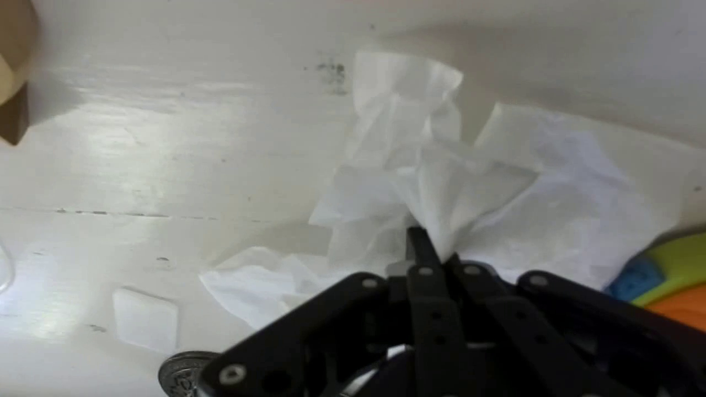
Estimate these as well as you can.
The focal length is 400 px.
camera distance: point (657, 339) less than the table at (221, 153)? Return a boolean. True
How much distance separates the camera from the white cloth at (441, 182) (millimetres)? The white cloth at (441, 182) sits about 149 mm away.
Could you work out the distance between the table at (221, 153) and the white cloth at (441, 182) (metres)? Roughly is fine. That's roughly 0.09 m.
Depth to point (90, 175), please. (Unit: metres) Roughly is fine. That's 0.19 m.
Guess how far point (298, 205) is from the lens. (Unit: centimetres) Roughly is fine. Close to 18 cm.
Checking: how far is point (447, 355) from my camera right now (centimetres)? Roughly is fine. Its depth is about 8 cm.
